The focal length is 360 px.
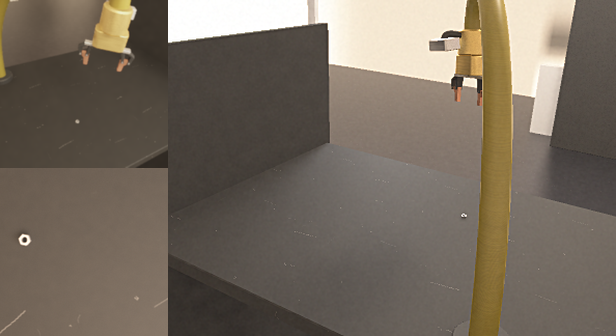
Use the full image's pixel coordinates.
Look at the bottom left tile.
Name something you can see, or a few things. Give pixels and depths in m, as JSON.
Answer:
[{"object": "nut", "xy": [21, 239], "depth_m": 0.350}]

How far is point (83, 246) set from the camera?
0.348m

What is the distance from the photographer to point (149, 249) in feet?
1.123

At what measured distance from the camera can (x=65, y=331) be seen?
1.178 feet

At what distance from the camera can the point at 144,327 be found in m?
0.351

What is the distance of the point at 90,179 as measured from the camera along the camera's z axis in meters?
0.340

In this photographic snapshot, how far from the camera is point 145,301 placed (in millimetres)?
348

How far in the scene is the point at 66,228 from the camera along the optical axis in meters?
0.347
